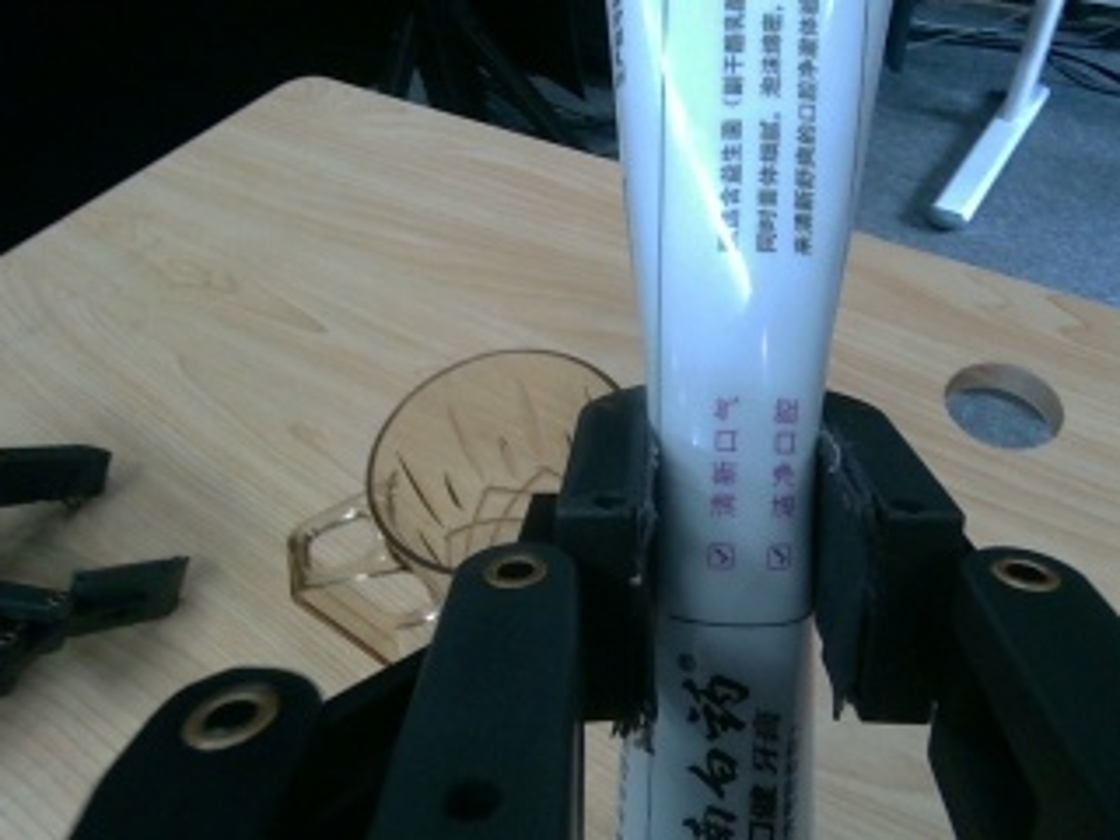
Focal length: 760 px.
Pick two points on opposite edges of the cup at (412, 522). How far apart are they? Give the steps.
Physical span ≈ 10.6 cm
Edges: (329, 620), (557, 355)
Span in pixels = √((557 − 329)² + (620 − 355)²) = 350 px
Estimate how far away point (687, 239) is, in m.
0.084
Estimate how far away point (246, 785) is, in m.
0.051
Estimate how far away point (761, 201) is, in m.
0.082
